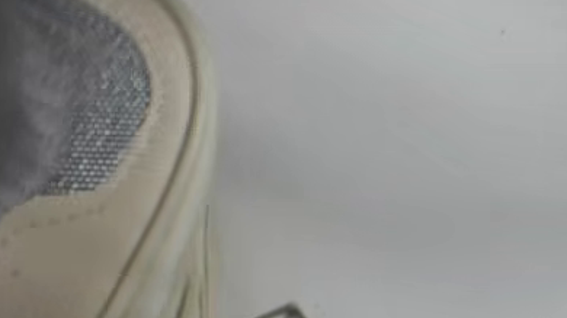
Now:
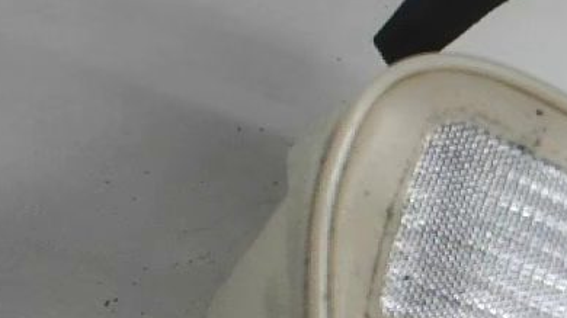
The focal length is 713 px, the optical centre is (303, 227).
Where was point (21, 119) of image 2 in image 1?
out of view
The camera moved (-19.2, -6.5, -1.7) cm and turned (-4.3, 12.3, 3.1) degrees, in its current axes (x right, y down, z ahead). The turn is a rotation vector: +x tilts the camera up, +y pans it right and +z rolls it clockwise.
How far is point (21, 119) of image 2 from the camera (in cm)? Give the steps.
In image 1: out of view, so can't triangulate
Estimated depth: about 27.1 cm
